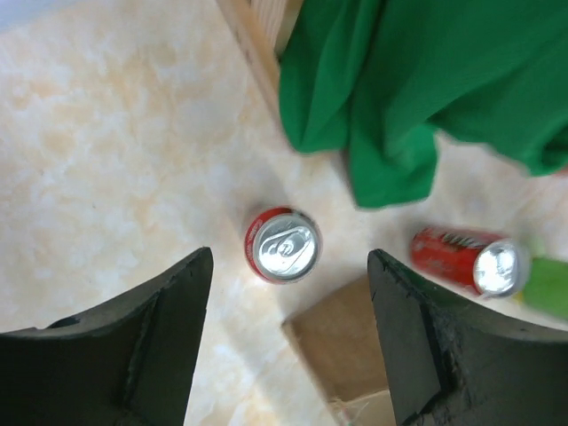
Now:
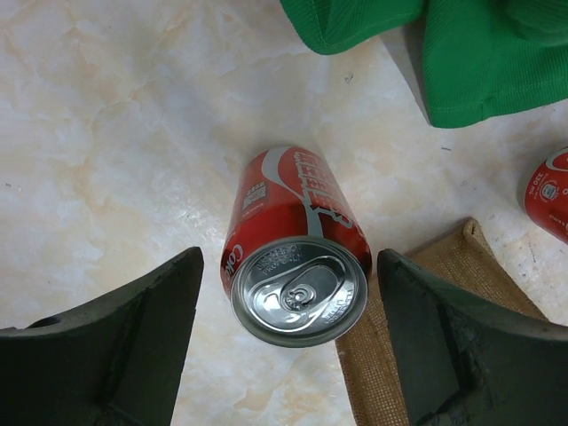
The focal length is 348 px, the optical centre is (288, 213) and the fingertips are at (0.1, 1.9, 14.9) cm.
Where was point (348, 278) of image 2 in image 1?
[311, 241]
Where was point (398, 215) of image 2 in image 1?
[336, 258]
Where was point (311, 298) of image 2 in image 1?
[292, 250]
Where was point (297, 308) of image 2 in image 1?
[284, 256]
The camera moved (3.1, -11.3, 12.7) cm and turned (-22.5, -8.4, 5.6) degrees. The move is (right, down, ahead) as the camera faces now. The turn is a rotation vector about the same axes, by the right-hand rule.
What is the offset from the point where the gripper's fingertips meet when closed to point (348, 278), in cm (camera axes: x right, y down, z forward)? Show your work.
Match in image 1: (311, 241)
Lens distortion: small
Without the rotation = (311, 241) rotated by (22.5, 8.4, -5.6) degrees = (362, 94)
Disparity in y = 94 − 278 = -184 px
Pixels from centre = 94 − 213 = -119 px
Depth = (focal length × move down − pixels from centre × move ahead) / disparity = (348 × (-11.3) − (-119) × 12.7) / (-184) = (-3932.4 − (-1511.3)) / (-184) = -2421.1 / (-184) = 13.2 cm
Right of the camera = (x − centre x) × depth / focal length = (348 − 288) × 13.2 / 348 = 2.3 cm
Down from the camera = (y − centre y) × depth / focal length = (278 − 213) × 13.2 / 348 = 2.5 cm
Offset = (right, down, depth) − fingertips = (2.3, 2.5, 13.2) − (0.1, 1.9, 14.9) = (2.2, 0.6, -1.7) cm
Would the fingertips close on that exact spot? maybe
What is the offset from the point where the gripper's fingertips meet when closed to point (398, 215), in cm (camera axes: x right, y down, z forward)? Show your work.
Match in image 1: (336, 258)
Lens distortion: small
Without the rotation = (336, 258) rotated by (22.5, 8.4, -5.6) degrees = (390, 110)
Disparity in y = 110 − 215 = -105 px
Pixels from centre = 110 − 213 = -103 px
Depth = (focal length × move down − pixels from centre × move ahead) / disparity = (348 × (-11.3) − (-103) × 12.7) / (-105) = (-3932.4 − (-1308.1)) / (-105) = -2624.3 / (-105) = 25.0 cm
Right of the camera = (x − centre x) × depth / focal length = (398 − 288) × 25.0 / 348 = 7.9 cm
Down from the camera = (y − centre y) × depth / focal length = (215 − 213) × 25.0 / 348 = 0.1 cm
Offset = (right, down, depth) − fingertips = (7.9, 0.1, 25.0) − (0.1, 1.9, 14.9) = (7.8, -1.8, 10.1) cm
Would the fingertips close on that exact spot? no
